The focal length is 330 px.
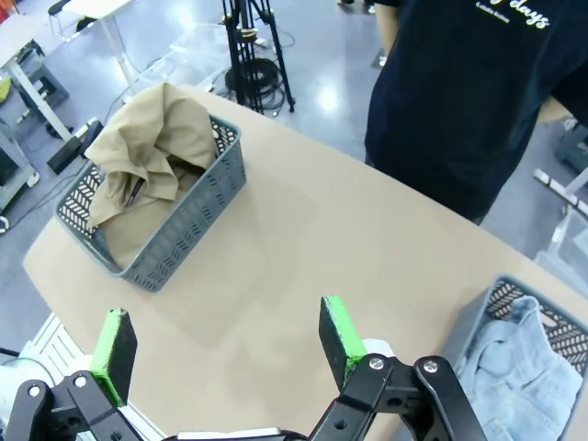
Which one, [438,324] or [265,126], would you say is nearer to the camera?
[438,324]

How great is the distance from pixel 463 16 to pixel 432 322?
43.8 cm

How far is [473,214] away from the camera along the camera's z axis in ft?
2.055

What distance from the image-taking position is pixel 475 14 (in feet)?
1.087

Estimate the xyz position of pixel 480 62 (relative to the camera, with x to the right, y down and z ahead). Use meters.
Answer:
(0.257, -0.228, 0.374)

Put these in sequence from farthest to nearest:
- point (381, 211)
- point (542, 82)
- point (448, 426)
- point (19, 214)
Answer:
point (19, 214) → point (381, 211) → point (542, 82) → point (448, 426)

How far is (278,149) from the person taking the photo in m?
0.596

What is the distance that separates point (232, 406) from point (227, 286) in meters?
0.182

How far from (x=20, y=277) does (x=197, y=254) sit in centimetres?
151.6

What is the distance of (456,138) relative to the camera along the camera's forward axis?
19.32 inches

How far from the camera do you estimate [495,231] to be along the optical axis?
1.321 metres

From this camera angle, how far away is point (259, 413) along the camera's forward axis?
0.413m

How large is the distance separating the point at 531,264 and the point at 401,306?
0.815 feet

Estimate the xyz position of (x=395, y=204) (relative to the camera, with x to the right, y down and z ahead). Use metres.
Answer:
(0.164, -0.036, 0.531)

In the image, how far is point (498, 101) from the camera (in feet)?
1.314

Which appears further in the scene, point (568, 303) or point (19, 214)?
point (19, 214)

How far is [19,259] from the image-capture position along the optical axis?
1.360 m

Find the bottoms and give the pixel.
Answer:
(519,353)
